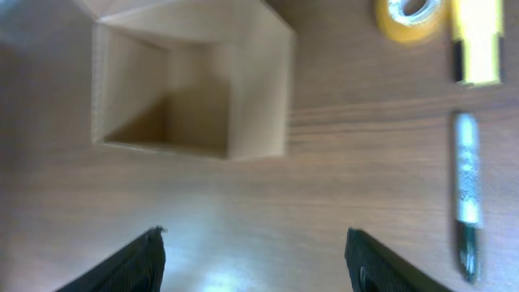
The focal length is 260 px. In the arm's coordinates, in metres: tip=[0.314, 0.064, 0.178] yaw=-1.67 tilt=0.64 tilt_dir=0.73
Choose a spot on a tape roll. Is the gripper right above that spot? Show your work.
Tape roll: at (406, 28)
Spot straight below the gripper: (350, 179)
Error right in the image ≈ 0.048 m
Error up in the image ≈ 0.131 m
Image right, in the arm's axes = (cos(yaw), sin(yaw)) = (cos(-1.67), sin(-1.67)) = (-0.099, -0.995)
Image up, in the arm's axes = (-sin(yaw), cos(yaw)) = (0.995, -0.099)
Move = error right × image right + error up × image up = 0.048 × (-0.099, -0.995) + 0.131 × (0.995, -0.099) = (0.126, -0.061) m
New position = tip + move = (0.314, 0.064) + (0.126, -0.061) = (0.440, 0.003) m
Length of the move = √(0.126² + (-0.061)²) = 0.140 m
Lined up (within 0.02 m)? 0.140 ≥ 0.02, so no
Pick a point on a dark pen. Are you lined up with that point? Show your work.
Dark pen: at (469, 222)
Spot straight below the gripper: (350, 179)
Error right in the image ≈ 0.093 m
Error up in the image ≈ -0.028 m
Image right, in the arm's axes = (cos(yaw), sin(yaw)) = (cos(-1.67), sin(-1.67)) = (-0.099, -0.995)
Image up, in the arm's axes = (-sin(yaw), cos(yaw)) = (0.995, -0.099)
Move = error right × image right + error up × image up = 0.093 × (-0.099, -0.995) + (-0.028) × (0.995, -0.099) = (-0.037, -0.090) m
New position = tip + move = (0.314, 0.064) + (-0.037, -0.090) = (0.277, -0.026) m
Length of the move = √((-0.037)² + (-0.090)²) = 0.097 m
Lined up (within 0.02 m)? 0.097 ≥ 0.02, so no
